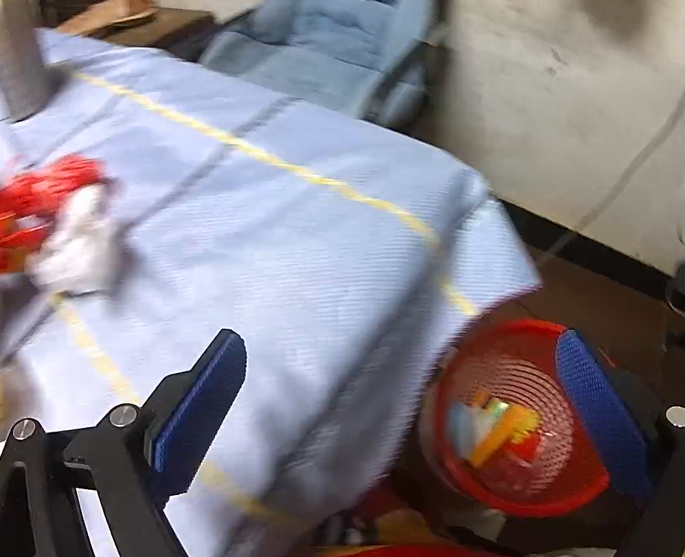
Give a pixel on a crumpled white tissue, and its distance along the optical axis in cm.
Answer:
(75, 241), 17.9 cm

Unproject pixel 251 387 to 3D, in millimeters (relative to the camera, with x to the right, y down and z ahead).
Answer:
(-38, 45, 159)

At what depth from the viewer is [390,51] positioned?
778mm

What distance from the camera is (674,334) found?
0.934m

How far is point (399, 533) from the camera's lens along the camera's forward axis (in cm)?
31.0

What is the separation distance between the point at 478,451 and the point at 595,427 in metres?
0.415

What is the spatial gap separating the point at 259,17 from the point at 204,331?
956mm

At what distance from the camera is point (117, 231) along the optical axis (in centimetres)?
22.0

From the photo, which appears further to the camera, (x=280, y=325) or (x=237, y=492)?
(x=280, y=325)

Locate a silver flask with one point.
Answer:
(7, 32)

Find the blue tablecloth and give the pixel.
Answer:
[284,228]

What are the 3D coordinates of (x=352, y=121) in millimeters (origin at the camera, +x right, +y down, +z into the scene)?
(5, -109, 265)

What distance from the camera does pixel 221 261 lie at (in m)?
0.202

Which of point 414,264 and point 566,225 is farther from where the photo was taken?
point 566,225

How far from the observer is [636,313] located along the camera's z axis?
3.307ft

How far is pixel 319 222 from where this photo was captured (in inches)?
8.34

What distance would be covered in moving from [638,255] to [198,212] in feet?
3.965

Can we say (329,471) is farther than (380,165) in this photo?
No

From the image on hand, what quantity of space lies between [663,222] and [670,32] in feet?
1.762

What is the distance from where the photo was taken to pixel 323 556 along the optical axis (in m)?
0.261

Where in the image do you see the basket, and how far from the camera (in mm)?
(506, 372), 462 mm
